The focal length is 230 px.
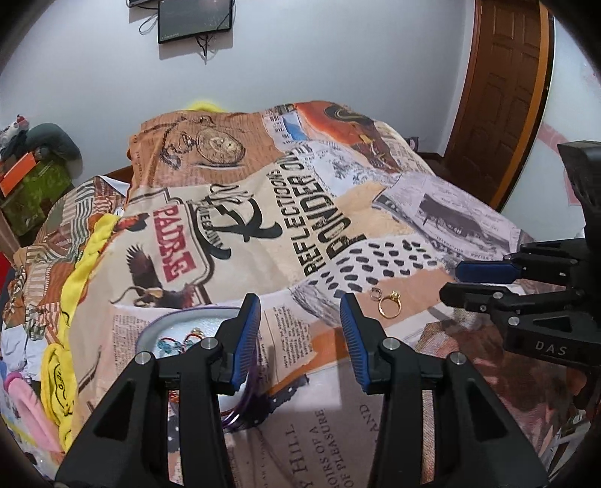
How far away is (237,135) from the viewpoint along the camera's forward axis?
0.582 metres

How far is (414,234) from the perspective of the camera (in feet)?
0.771

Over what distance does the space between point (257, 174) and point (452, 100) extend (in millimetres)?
2187

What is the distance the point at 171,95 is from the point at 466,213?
145.4 cm

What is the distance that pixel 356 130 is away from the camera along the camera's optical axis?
2.063 ft

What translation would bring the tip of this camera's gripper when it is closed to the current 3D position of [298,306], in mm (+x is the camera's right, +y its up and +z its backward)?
(-2, -22, -69)

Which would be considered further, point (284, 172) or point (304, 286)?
point (284, 172)

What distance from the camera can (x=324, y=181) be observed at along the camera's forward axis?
0.347 metres

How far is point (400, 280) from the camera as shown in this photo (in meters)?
0.187

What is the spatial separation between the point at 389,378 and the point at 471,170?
2221mm

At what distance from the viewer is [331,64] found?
1127mm

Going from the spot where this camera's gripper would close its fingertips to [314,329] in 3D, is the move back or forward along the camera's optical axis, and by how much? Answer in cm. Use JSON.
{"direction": "forward", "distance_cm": 3.1}

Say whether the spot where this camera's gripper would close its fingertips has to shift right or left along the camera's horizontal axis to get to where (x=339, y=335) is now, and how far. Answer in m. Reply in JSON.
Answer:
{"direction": "right", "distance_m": 0.027}

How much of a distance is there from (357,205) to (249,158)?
0.369m

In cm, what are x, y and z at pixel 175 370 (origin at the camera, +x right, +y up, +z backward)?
(-4.5, -4.6, -6.4)

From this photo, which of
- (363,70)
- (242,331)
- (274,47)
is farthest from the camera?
(363,70)

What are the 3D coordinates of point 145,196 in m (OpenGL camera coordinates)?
(-0.317, 0.094, -0.385)

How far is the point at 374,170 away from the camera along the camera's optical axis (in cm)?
40.3

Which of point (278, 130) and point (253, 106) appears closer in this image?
point (278, 130)

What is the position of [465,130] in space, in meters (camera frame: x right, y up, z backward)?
(1.470, 0.995, -1.493)

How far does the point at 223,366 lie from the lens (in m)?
0.070

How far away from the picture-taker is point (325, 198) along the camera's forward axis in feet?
1.021

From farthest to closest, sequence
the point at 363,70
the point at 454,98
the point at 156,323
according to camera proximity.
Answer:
the point at 454,98 > the point at 363,70 > the point at 156,323

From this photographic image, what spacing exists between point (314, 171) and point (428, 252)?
234 millimetres

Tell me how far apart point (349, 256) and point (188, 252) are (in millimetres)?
176

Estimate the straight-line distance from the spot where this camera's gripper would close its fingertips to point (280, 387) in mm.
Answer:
69

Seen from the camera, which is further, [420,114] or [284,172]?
[420,114]
